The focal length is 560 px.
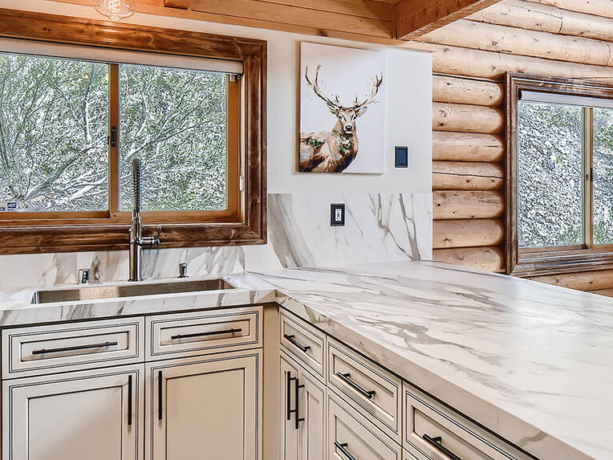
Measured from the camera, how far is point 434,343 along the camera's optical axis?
1458 millimetres

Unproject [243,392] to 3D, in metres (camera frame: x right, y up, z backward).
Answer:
(-0.25, -0.65, -2.30)

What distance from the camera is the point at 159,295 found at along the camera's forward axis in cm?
218

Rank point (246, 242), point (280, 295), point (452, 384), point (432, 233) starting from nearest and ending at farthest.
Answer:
point (452, 384)
point (280, 295)
point (246, 242)
point (432, 233)

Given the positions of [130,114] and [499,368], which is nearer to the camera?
[499,368]

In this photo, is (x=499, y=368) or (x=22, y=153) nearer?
(x=499, y=368)

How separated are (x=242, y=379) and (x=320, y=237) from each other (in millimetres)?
911

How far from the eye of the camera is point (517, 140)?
351 centimetres

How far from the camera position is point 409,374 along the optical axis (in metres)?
1.34

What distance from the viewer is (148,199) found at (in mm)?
2711

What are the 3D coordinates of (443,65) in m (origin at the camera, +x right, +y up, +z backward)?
(0.80, 0.97, -3.27)

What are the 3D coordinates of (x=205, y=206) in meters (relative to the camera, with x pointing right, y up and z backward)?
(-0.50, 0.12, -2.84)

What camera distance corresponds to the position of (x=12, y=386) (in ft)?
6.51

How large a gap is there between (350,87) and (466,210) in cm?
106

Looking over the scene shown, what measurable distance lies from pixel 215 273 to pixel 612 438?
204cm

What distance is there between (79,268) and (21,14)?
109cm

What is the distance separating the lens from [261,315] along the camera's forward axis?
7.61ft

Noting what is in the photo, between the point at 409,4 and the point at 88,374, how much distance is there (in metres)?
2.35

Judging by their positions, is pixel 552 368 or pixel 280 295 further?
pixel 280 295

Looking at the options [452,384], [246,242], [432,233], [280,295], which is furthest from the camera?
[432,233]

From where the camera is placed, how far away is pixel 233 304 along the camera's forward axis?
2.26 m

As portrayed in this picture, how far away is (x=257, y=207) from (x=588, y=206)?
8.05 ft

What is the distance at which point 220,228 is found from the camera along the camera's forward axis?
8.95 feet
